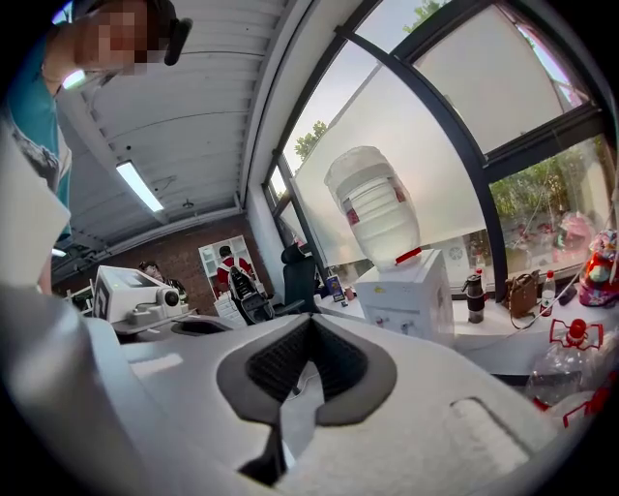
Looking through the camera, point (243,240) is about 3.1 m away.
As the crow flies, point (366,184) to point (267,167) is 2.3 m.
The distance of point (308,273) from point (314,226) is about 0.7 m.
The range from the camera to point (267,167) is 2.3 m.
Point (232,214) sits 3.1 m from the camera.
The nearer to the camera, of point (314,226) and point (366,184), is point (366,184).
